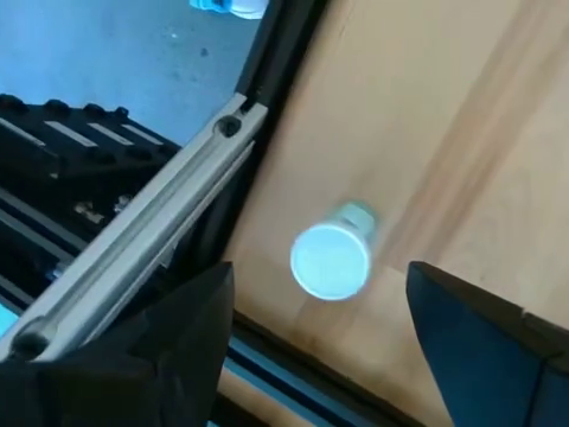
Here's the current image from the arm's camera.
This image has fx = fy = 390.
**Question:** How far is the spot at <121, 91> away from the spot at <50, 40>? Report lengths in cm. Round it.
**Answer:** About 31cm apart.

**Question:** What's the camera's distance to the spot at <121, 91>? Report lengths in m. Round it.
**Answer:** It's about 1.15m away.

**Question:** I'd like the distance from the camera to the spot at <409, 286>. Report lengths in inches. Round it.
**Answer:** It's 4in away.

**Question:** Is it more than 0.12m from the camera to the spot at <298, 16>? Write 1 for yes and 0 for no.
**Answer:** 1

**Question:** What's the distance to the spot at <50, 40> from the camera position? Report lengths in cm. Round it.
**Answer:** The depth is 121cm.

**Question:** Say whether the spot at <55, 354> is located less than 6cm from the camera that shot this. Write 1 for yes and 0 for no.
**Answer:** 0

